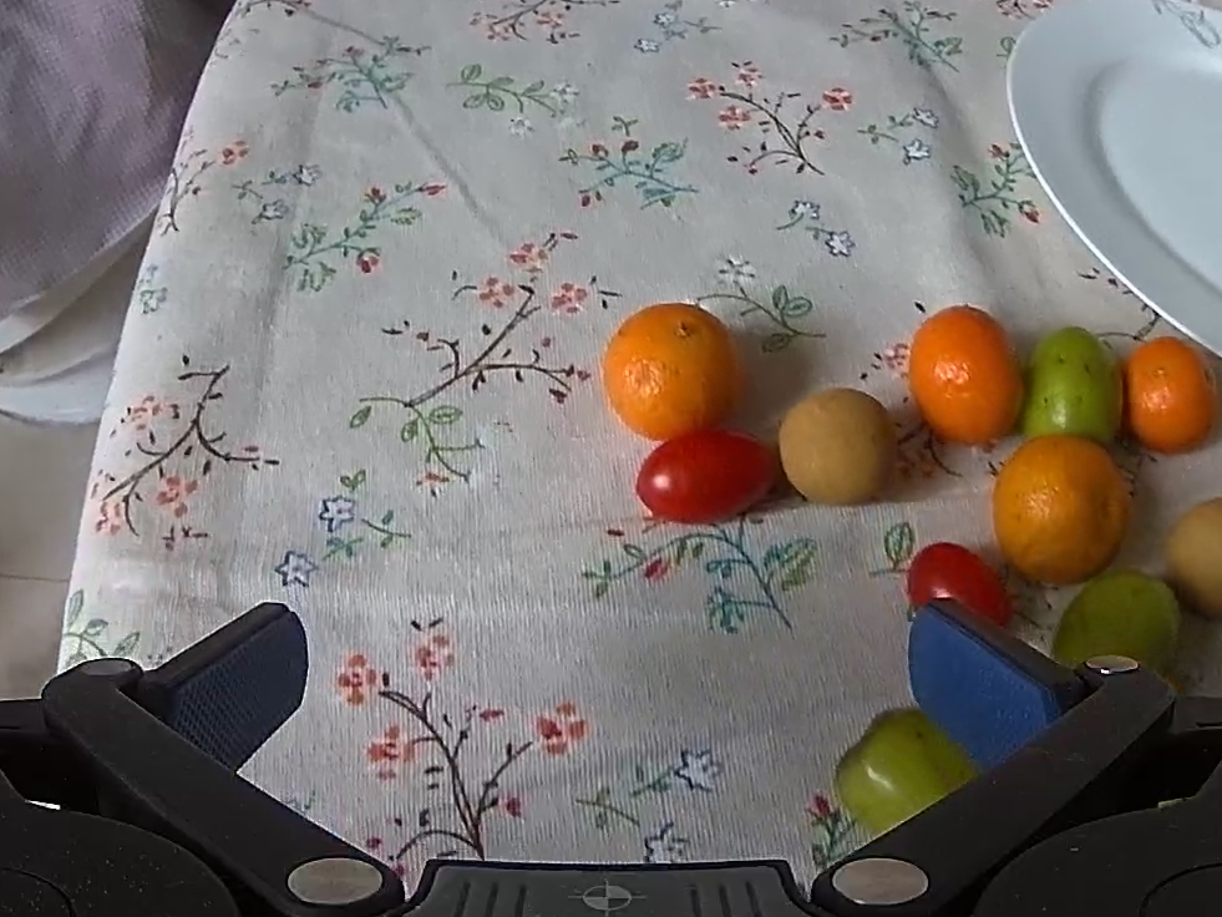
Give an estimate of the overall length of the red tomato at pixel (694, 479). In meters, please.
approx. 0.031 m

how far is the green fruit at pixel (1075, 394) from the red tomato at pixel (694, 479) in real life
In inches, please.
approx. 3.7 in

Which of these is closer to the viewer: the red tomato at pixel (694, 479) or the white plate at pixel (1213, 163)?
the red tomato

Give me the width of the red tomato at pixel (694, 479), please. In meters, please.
approx. 0.020 m

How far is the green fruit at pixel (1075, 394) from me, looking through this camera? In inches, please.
approx. 8.0 in

